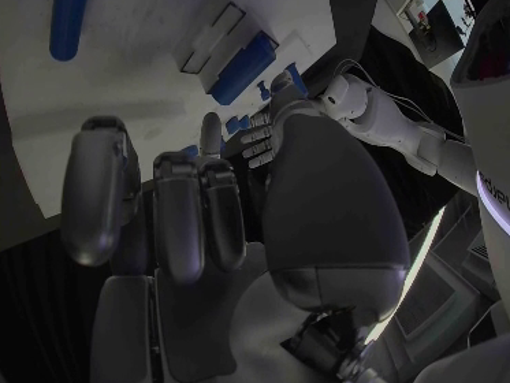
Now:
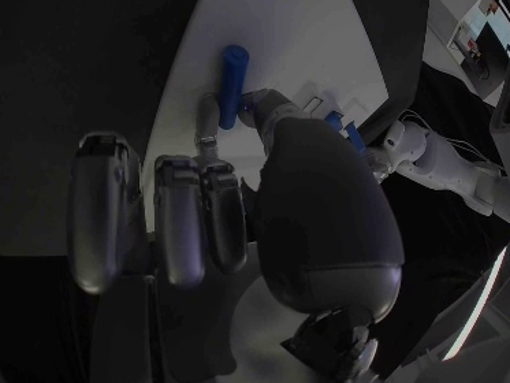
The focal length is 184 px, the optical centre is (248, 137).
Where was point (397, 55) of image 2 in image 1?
out of view
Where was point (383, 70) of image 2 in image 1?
[332, 1]
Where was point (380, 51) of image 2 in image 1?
out of view
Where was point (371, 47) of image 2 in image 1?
out of view
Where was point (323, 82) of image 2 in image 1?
out of view
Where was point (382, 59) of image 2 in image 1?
out of view
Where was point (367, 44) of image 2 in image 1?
out of view
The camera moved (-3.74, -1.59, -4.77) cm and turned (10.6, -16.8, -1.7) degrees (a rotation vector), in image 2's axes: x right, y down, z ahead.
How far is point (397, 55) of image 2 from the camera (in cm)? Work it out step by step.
In image 1: out of view, so can't triangulate
Depth by eye ≈ 19.7 cm
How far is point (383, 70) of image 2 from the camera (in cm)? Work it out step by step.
In image 1: (332, 1)
Lens distortion: too large to triangulate
Depth by eye ≈ 21.0 cm
